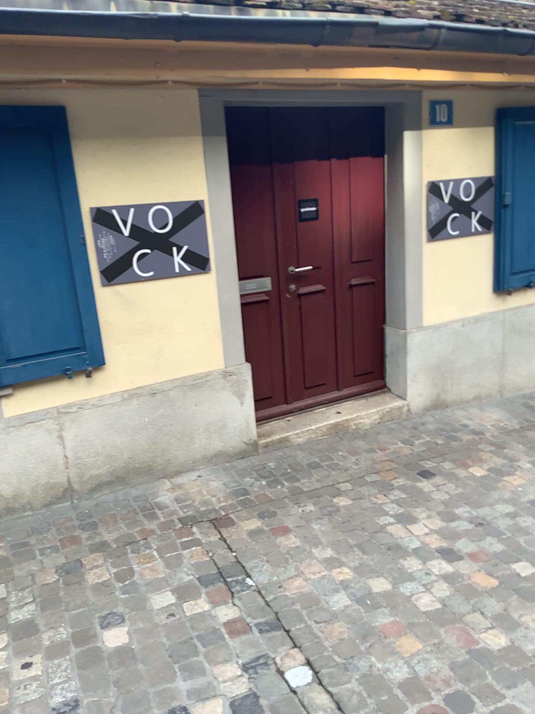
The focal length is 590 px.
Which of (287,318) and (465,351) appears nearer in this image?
(287,318)

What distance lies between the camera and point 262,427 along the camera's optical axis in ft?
12.6

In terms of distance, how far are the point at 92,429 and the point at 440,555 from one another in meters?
1.81

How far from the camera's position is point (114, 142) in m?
2.89

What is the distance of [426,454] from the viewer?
3.56 m

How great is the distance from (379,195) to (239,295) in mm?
1190

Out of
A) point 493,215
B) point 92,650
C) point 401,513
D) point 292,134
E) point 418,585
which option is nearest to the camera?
point 92,650

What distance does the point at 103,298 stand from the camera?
9.86ft

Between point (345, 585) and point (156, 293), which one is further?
point (156, 293)

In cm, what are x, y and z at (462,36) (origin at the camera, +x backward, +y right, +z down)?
(-325, 108, -173)

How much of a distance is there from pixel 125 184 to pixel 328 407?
79.2 inches

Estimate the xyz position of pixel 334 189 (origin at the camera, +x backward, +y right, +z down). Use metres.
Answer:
(-3.82, 0.44, -1.03)

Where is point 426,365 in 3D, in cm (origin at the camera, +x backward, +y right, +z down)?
(-420, 114, 12)

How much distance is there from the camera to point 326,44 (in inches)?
113

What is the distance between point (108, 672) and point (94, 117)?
2.37m

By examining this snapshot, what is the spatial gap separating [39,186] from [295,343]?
1866 millimetres

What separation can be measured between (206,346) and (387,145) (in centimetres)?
177

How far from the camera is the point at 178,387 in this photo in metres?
3.30

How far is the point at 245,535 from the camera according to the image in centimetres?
274

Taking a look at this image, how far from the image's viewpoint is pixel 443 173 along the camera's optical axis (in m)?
3.96

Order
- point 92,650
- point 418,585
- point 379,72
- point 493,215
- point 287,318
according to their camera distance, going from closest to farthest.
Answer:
point 92,650 < point 418,585 < point 379,72 < point 287,318 < point 493,215

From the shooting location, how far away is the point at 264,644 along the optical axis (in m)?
2.07
